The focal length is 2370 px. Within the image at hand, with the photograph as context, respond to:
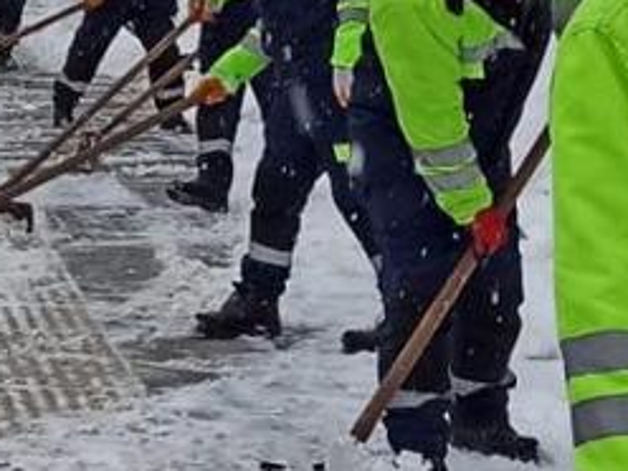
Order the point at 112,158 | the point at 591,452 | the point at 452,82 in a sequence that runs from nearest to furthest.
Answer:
the point at 591,452 < the point at 452,82 < the point at 112,158

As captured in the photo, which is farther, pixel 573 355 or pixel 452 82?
pixel 452 82

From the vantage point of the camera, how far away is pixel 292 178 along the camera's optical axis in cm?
774

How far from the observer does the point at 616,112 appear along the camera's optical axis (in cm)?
324

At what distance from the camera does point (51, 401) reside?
690 centimetres

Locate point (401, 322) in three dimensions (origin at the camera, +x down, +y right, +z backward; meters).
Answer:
(0.22, 0.22, -6.04)

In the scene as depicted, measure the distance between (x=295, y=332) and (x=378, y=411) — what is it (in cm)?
204

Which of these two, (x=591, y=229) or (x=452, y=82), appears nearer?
(x=591, y=229)

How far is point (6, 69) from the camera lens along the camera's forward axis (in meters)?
15.4

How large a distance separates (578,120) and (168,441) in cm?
338

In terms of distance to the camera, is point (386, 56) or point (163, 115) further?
point (163, 115)

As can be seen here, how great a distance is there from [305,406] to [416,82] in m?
1.57

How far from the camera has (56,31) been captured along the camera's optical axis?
17487 mm

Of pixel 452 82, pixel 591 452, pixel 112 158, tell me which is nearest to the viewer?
pixel 591 452

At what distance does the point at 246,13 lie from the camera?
383 inches

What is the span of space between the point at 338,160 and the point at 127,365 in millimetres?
915

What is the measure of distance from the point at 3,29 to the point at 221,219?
587cm

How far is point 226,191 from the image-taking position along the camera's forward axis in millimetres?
10410

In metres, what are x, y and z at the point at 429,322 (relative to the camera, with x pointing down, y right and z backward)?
(0.20, 0.26, -5.48)

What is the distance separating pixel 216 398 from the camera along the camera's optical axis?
6.99m

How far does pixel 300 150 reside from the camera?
25.3ft

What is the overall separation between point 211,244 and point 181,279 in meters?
0.79

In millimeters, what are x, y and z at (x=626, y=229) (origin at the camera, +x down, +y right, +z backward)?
(-10, 415, -3232)
